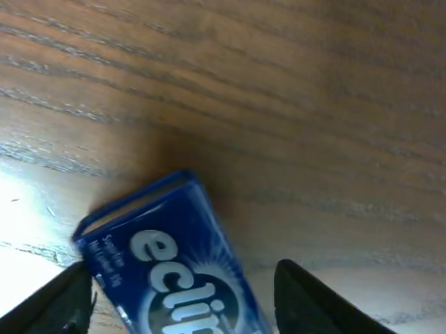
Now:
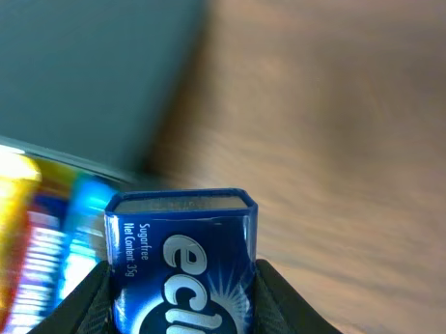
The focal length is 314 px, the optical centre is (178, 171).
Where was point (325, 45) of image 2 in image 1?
out of view
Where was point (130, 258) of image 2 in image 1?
moved
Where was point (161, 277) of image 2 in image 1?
moved
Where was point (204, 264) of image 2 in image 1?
moved
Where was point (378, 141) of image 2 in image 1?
out of view
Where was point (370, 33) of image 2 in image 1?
out of view
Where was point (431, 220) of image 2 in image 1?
[186, 25]
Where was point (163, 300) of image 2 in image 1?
moved
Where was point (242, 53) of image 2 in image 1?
out of view
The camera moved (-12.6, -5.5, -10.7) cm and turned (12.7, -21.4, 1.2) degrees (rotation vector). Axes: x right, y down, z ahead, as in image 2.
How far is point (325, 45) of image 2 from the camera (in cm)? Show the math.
Match in image 1: out of view, so can't triangulate
Depth ≈ 21.7 cm
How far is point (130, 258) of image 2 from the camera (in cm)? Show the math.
Match in image 1: it moved, so can't triangulate
Depth ≈ 7.6 cm
